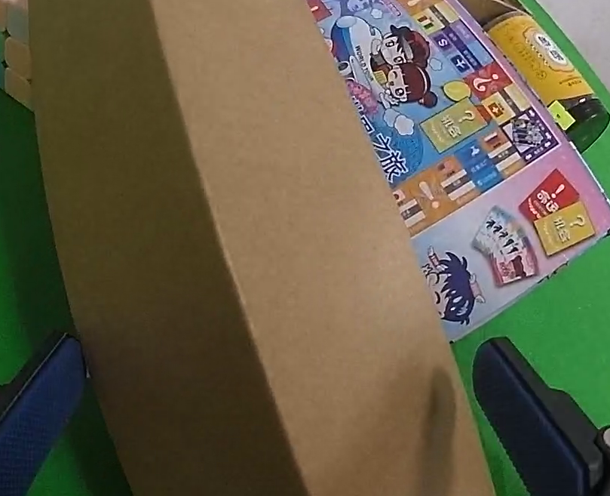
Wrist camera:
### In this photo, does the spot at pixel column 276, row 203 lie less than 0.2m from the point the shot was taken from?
yes

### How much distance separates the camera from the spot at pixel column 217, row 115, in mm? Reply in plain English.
The estimated depth of the spot at pixel column 217, row 115 from the camera is 97mm.

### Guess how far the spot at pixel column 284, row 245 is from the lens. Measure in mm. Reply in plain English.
The estimated depth of the spot at pixel column 284, row 245 from the camera is 99mm.

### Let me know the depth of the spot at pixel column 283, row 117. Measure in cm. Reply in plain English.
From where the picture was taken, the spot at pixel column 283, row 117 is about 11.6cm away.

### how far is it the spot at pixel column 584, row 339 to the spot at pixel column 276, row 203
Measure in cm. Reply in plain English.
Measured point to point, the spot at pixel column 584, row 339 and the spot at pixel column 276, row 203 are 29.9cm apart.

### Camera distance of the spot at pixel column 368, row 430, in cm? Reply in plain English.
The spot at pixel column 368, row 430 lies at roughly 9.9cm from the camera.

